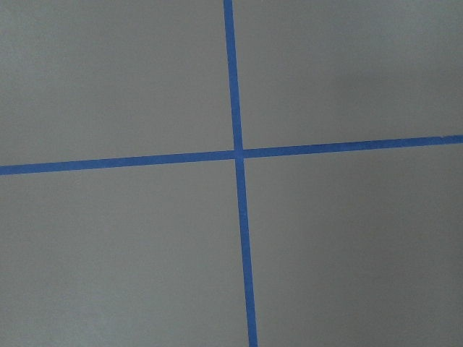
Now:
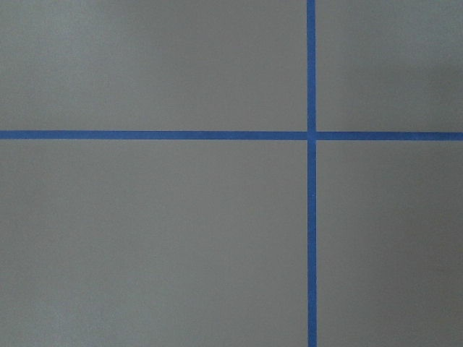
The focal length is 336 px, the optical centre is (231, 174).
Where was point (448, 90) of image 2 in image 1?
[371, 98]
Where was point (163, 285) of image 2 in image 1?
[102, 314]
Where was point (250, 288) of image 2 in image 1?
[189, 308]
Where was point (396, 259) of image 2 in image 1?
[330, 269]
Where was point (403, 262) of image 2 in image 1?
[336, 272]
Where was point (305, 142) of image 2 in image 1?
[233, 160]
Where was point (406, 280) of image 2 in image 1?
[340, 288]
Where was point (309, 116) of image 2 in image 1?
[235, 135]
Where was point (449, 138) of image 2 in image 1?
[375, 146]
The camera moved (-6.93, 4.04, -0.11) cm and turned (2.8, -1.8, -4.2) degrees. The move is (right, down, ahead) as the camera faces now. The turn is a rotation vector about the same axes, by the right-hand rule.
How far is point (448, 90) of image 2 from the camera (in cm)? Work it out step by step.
Match in image 1: (371, 98)
Lens distortion: small
With the camera's turn undone = (371, 98) rotated by (-2.8, 1.8, 4.2) degrees = (387, 125)
Shift in x = 387 - 448 = -61 px
Pixels from centre = 387 - 231 = 156 px
Depth = (focal length * move right - pixels from centre * move ahead) / shift = (336 * (-6.93) - 156 * (-0.11)) / (-61) = (-2328.48 - (-17.16)) / (-61) = -2311.32 / (-61) = 37.9 cm
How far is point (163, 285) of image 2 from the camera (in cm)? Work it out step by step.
Match in image 1: (102, 314)
Lens distortion: small
With the camera's turn undone = (102, 314) rotated by (-2.8, 1.8, 4.2) degrees = (101, 322)
Shift in x = 101 - 163 = -62 px
Pixels from centre = 101 - 231 = -130 px
Depth = (focal length * move right - pixels from centre * move ahead) / shift = (336 * (-6.93) - (-130) * (-0.11)) / (-62) = (-2328.48 - 14.3) / (-62) = -2342.78 / (-62) = 37.8 cm
